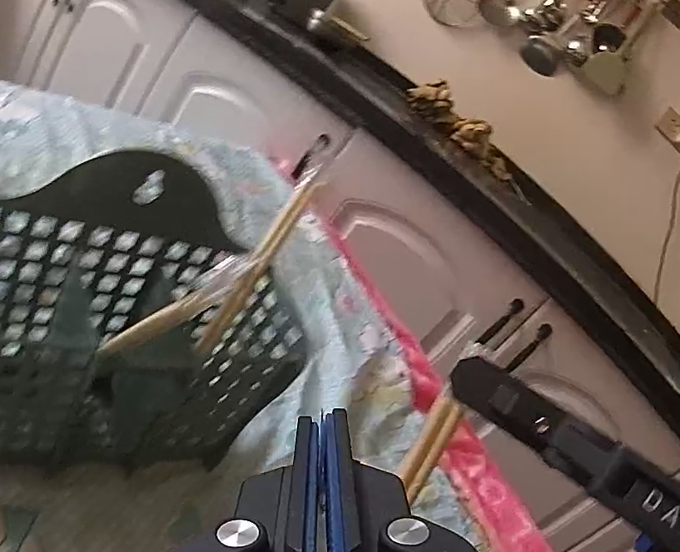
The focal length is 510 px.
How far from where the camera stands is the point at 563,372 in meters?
0.734

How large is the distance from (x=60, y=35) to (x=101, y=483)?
111.9 centimetres

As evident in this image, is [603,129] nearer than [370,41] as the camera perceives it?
Yes

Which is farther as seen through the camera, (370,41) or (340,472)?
(370,41)

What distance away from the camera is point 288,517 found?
0.276 ft

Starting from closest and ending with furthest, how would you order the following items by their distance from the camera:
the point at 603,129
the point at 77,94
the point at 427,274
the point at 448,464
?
the point at 448,464, the point at 427,274, the point at 77,94, the point at 603,129

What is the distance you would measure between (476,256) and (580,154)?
616mm

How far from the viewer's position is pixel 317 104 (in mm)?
789

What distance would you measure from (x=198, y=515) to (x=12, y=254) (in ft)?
0.594

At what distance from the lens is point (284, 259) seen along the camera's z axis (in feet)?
1.864

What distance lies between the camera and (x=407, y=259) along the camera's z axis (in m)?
0.794

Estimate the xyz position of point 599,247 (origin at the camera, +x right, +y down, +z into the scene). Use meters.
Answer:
(0.649, -0.080, 1.169)

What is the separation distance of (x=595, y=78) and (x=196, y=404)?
1156 mm

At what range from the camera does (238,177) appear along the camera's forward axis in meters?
0.655

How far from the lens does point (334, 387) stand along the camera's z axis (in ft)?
1.430

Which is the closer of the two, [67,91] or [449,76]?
[67,91]

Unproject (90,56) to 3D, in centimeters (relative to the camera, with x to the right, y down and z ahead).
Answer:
(-53.1, -48.9, 94.8)

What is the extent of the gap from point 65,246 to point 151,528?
0.159 meters

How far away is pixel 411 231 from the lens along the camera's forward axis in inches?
30.75

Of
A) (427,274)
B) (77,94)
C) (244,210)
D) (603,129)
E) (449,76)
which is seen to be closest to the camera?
(244,210)

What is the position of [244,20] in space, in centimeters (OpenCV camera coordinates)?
(-15.5, -43.5, 78.2)

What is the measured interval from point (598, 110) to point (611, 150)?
0.334 feet

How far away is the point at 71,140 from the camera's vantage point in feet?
1.567
